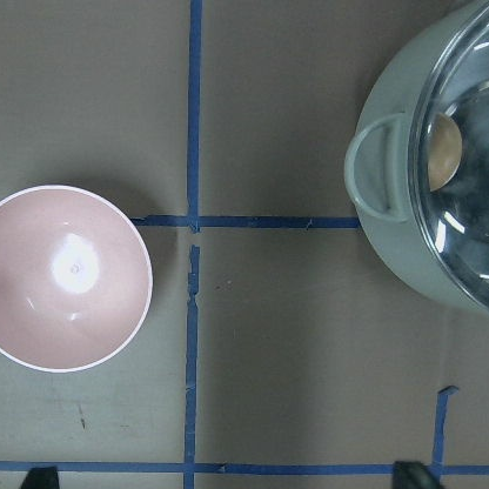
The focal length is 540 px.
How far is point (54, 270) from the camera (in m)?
0.487
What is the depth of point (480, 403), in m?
0.515
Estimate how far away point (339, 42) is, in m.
0.461
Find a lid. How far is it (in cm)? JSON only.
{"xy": [480, 141], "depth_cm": 44.4}
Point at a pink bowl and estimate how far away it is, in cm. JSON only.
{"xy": [57, 275], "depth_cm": 48.8}
